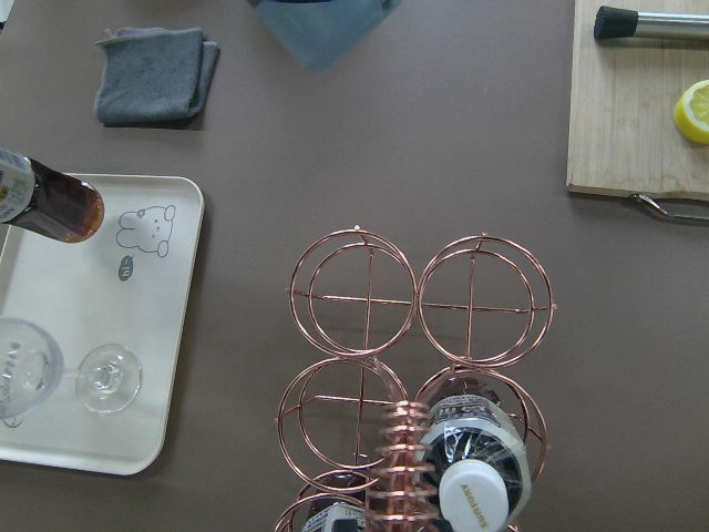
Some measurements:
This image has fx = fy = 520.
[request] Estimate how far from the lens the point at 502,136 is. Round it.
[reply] About 53 cm
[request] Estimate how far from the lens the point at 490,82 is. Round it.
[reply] About 55 cm
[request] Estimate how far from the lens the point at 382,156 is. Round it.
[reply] About 55 cm
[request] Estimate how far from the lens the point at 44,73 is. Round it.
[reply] About 63 cm
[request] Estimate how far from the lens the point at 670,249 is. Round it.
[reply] About 48 cm
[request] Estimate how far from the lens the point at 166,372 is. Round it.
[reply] About 51 cm
